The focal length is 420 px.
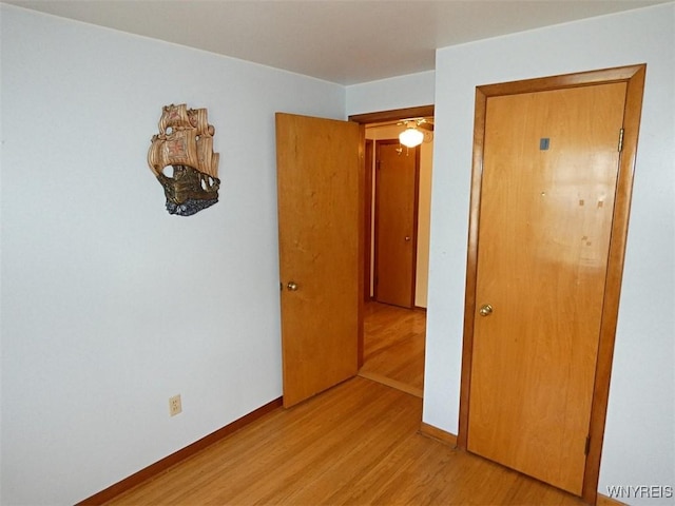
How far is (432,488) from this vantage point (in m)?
2.16

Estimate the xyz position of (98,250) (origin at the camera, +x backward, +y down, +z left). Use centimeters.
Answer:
(-193, -1, 109)

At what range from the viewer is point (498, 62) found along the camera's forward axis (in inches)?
81.4

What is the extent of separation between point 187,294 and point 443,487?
1.68 metres

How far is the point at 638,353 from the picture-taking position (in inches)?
73.1

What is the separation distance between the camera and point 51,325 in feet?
5.96

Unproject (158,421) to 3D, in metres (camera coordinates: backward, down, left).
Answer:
(-2.26, 0.90, 0.95)

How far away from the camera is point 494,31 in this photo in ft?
6.43

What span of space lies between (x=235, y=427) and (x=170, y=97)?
77.1 inches

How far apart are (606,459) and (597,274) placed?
2.88 feet

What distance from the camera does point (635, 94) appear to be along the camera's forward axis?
1.74 meters

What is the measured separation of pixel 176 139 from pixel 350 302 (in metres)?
1.72

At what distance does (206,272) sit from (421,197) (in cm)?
310

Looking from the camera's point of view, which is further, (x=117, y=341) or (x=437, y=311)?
(x=437, y=311)

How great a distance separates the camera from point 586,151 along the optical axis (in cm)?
188

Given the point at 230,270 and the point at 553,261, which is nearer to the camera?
the point at 553,261

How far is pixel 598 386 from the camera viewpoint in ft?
6.46

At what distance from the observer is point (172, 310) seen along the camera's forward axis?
2252mm

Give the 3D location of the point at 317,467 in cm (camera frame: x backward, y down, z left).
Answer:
(-233, 118, 11)

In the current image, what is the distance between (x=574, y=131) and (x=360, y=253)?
1.71 metres

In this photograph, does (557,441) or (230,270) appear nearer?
(557,441)
